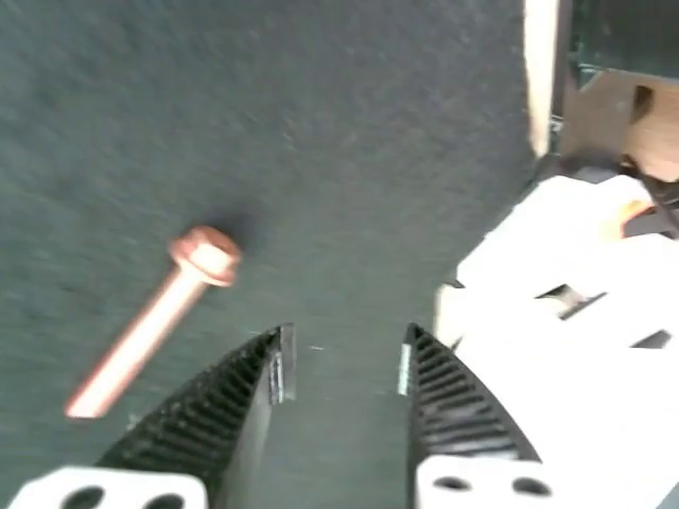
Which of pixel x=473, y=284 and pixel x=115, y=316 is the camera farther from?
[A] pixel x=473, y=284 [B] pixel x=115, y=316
A
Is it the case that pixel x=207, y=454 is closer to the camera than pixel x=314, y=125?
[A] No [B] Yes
B
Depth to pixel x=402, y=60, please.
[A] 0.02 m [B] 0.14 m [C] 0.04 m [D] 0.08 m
B
